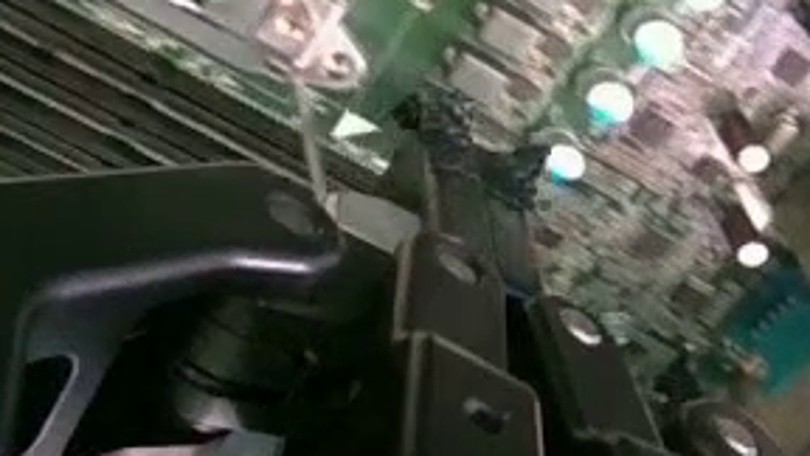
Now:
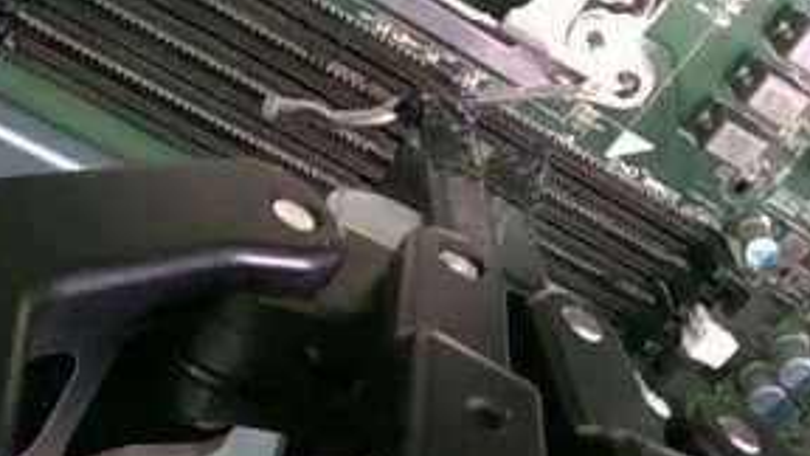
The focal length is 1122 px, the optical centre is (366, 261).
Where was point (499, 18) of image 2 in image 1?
[199, 3]
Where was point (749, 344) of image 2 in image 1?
hidden
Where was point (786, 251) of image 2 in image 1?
hidden
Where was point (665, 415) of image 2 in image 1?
on the gripper
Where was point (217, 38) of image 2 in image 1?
out of view
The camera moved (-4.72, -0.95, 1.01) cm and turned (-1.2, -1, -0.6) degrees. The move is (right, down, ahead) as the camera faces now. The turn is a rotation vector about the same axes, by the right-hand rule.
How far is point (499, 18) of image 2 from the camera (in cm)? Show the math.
Match in image 1: (199, 3)
Lens distortion: small
Without the rotation = (199, 3) rotated by (1.2, 1, 0.6) degrees = (221, -23)
Shift in x = 221 - 499 = -278 px
Pixels from centre = 221 - 366 = -145 px
Depth = (focal length · move right - pixels from centre · move ahead) / shift = (1122 · (-4.72) - (-145) · 1.01) / (-278) = (-5295.84 - (-146.45)) / (-278) = -5149.39 / (-278) = 18.5 cm
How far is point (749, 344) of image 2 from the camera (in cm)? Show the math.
Match in image 1: hidden, so can't triangulate
Depth by eye ≈ 23.1 cm
